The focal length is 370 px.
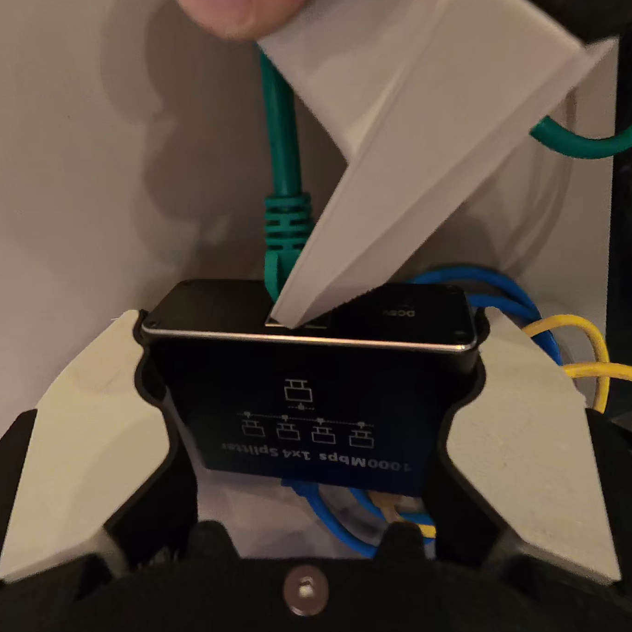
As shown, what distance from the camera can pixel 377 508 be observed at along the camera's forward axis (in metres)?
0.178

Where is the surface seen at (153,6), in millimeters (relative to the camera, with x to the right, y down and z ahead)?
(-49, -92, 116)

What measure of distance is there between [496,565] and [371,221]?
59mm

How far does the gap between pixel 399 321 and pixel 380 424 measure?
0.100ft

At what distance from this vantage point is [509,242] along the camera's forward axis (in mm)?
191

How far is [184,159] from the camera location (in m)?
0.129

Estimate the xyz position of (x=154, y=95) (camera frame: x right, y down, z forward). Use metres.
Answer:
(-0.052, -0.069, 0.121)

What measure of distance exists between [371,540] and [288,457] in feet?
0.424

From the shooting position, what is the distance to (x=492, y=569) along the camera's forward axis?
0.060 metres

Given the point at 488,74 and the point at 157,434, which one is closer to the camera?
the point at 488,74

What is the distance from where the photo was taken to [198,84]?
125mm

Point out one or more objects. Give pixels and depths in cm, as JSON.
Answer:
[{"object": "green ethernet plug", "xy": [285, 223], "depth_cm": 9.5}, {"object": "black switch", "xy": [312, 396], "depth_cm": 10.3}]

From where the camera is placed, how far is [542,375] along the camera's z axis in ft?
0.299

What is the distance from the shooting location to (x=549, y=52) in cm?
3.7

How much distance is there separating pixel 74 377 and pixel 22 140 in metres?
0.077

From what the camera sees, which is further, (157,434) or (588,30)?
(157,434)

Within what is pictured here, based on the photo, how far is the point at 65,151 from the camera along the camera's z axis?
116mm
